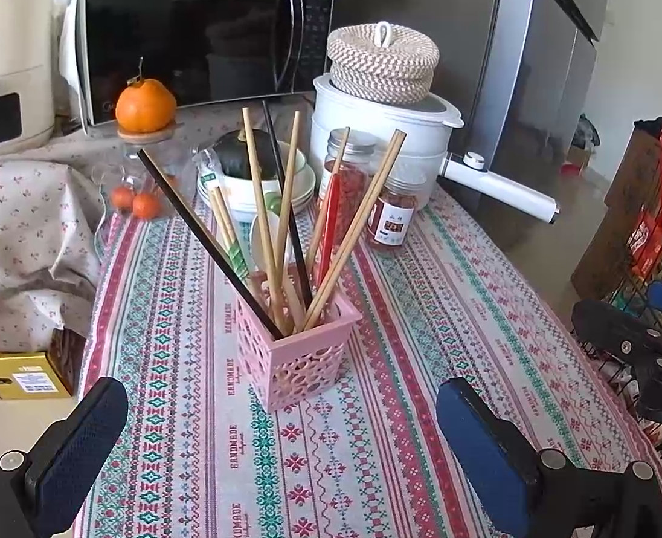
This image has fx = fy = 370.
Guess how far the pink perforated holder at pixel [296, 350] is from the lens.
0.265 meters
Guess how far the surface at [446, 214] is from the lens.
0.662 meters
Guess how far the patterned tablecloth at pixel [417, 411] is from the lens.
0.338 meters
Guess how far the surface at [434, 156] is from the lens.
0.542 meters
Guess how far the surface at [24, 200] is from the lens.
0.418 meters
